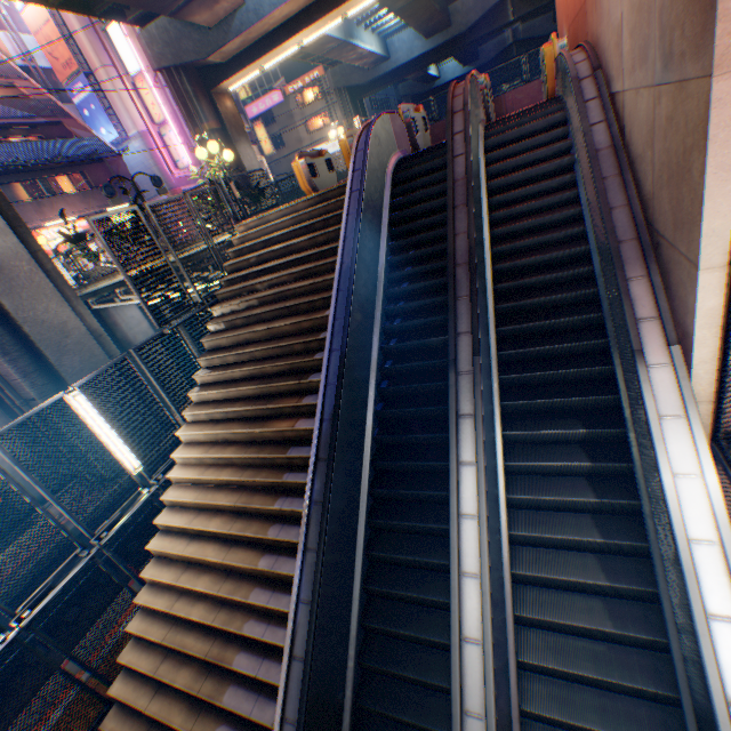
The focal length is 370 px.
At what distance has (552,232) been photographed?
6.01 m

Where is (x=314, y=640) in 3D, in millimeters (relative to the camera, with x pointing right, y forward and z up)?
(-577, 4152, -3121)

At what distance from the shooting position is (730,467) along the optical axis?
3.71m

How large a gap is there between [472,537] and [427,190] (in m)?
6.50

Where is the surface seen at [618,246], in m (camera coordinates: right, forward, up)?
(3.09, 4.47, 1.46)

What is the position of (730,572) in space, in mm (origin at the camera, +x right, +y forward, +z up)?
(2939, 2943, -1669)

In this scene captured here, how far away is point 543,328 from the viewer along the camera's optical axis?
546 centimetres

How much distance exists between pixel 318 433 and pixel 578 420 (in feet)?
11.5

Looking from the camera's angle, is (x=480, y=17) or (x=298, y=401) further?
(x=480, y=17)

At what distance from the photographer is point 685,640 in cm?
321

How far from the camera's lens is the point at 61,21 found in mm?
26891

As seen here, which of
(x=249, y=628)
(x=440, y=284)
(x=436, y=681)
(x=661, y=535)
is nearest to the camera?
(x=661, y=535)

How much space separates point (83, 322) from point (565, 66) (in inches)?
603

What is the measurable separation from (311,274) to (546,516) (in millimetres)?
6068

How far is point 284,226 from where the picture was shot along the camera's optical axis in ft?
29.4

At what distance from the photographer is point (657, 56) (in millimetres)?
3623

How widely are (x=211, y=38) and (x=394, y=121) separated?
1378 centimetres

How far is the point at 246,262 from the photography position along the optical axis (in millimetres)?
9039

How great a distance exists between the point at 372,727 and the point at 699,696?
3.60 metres

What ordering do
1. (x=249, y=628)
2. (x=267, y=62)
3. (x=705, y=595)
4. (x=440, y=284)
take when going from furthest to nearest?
(x=267, y=62) > (x=440, y=284) > (x=249, y=628) > (x=705, y=595)

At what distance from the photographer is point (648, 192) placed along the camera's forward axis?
14.6 ft

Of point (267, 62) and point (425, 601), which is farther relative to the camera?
point (267, 62)

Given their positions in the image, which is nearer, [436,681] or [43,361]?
[436,681]
